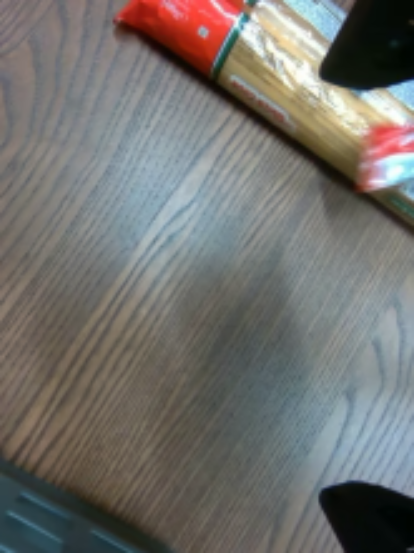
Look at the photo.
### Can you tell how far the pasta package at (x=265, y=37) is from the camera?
0.215 meters

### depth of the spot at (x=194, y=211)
0.237 meters

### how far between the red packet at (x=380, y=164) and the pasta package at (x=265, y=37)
0.100 meters

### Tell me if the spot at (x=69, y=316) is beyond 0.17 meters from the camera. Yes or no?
Yes

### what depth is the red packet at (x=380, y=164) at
0.231 meters

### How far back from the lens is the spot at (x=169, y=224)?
0.234 meters

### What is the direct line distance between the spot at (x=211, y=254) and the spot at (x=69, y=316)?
0.093 meters

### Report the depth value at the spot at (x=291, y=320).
0.241 meters

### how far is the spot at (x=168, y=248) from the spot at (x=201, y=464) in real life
0.135 meters

